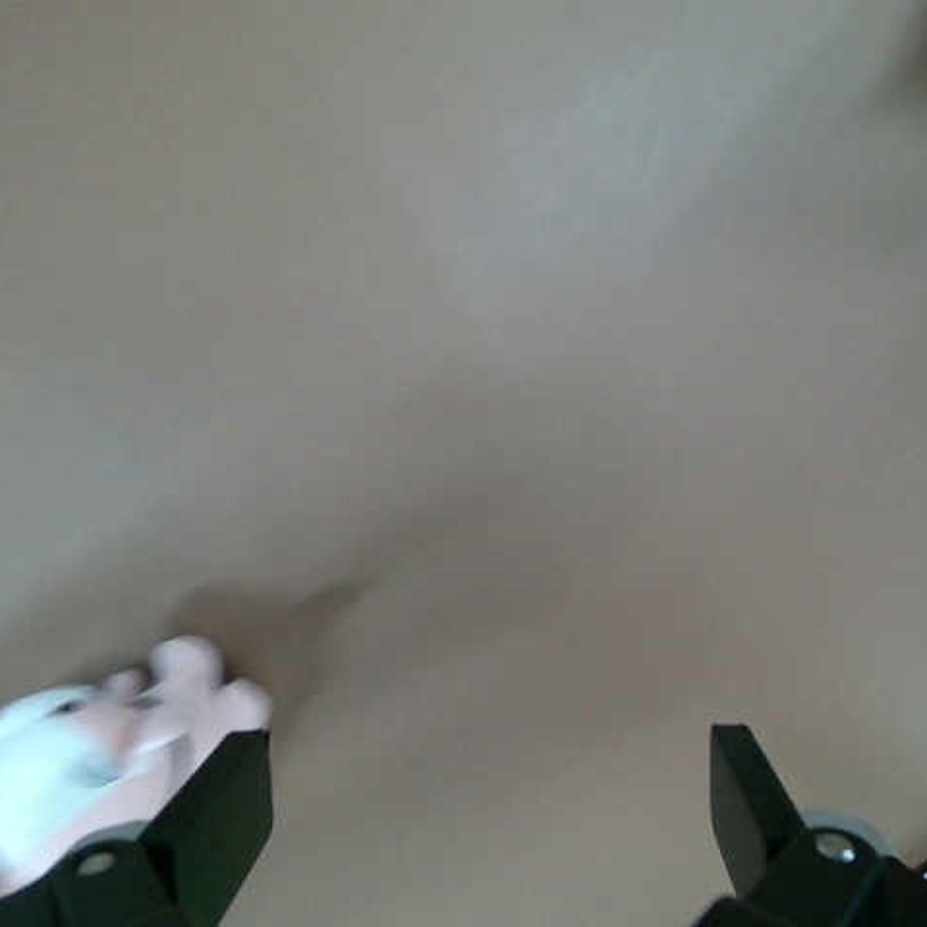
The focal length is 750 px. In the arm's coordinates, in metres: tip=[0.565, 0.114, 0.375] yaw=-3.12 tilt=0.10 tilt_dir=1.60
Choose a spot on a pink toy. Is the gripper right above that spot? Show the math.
Pink toy: pixel (74, 767)
Spot straight below the gripper: (518, 435)
Gap right in the image ≈ -0.248 m
Gap up in the image ≈ -0.158 m
Image right, in the arm's axes = (cos(yaw), sin(yaw)) = (cos(-3.12), sin(-3.12)) = (-1.000, -0.022)
Image up, in the arm's axes = (-sin(yaw), cos(yaw)) = (0.022, -1.000)
Move = gap right * image right + gap up * image up = -0.248 * (-1.000, -0.022) + (-0.158) * (0.022, -1.000) = (0.245, 0.163) m
Target = tip + move = (0.565, 0.114) + (0.245, 0.163) = (0.810, 0.277) m
Length of the move = sqrt(0.245^2 + 0.163^2) = 0.294 m
Lined up (within 0.02 m)? 0.294 >= 0.02, so no
